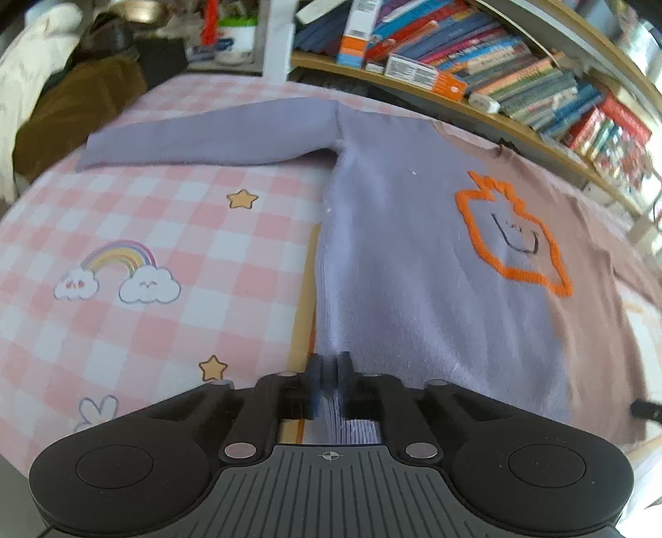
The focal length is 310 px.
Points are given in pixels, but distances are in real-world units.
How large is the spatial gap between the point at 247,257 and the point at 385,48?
49.6 centimetres

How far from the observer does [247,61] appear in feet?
1.523

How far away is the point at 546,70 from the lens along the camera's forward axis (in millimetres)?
389

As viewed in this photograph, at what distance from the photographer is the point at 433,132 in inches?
15.17

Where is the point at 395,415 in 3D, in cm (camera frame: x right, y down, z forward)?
(1.6, 3.4, 7.5)

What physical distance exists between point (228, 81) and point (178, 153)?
25.1cm

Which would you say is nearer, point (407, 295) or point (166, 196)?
point (407, 295)

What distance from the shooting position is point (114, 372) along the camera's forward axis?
0.465ft

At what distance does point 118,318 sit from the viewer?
0.527ft

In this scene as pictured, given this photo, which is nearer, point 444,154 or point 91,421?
point 91,421

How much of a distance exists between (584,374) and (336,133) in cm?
34.5

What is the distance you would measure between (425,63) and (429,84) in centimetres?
5.5

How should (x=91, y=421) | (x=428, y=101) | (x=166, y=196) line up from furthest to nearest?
1. (x=428, y=101)
2. (x=166, y=196)
3. (x=91, y=421)

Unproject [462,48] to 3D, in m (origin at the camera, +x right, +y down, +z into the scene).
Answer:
(0.239, -0.435, 0.405)

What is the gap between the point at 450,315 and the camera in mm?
195

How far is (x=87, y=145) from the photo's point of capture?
0.255 m

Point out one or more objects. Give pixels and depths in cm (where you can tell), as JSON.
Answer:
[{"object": "ribbed lilac hem", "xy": [352, 431]}, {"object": "sweater", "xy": [414, 257], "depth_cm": 22.1}, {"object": "pink checked cover", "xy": [166, 232], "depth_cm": 20.7}]

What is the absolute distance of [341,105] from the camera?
1.180 feet
